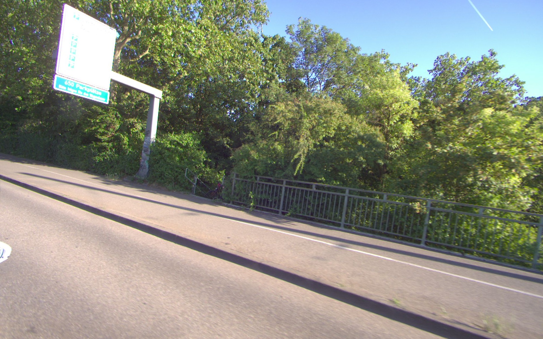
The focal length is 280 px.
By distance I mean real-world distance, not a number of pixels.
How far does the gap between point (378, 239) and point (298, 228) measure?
2.15m

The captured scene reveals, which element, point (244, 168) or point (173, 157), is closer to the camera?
point (244, 168)

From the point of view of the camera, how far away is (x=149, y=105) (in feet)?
49.5

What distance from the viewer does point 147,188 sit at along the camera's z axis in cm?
1258

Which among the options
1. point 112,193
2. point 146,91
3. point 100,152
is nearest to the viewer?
point 112,193

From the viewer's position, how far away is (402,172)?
12.6 metres

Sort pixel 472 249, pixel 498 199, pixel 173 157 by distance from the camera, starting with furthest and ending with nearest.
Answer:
pixel 173 157
pixel 472 249
pixel 498 199

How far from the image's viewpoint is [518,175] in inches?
245

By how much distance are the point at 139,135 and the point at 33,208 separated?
8.69 m

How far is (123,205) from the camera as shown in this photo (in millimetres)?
7833

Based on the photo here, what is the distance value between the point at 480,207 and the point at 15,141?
3019 cm

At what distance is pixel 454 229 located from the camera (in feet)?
24.3

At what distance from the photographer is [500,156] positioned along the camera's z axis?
659 centimetres

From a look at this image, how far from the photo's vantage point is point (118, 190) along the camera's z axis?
10617 millimetres

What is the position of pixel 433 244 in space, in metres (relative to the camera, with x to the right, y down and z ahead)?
(4.19, 1.70, 7.29)

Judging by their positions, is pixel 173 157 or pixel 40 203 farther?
pixel 173 157

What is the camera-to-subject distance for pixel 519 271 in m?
5.98

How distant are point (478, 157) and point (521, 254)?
250 cm

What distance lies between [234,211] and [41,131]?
18971 millimetres

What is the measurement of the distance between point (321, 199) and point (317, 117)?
279cm

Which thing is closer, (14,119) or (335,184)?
(335,184)

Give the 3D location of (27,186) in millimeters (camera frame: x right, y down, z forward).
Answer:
(-8261, 318, 9412)

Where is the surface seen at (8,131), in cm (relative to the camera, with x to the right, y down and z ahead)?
(-2313, -388, 2442)
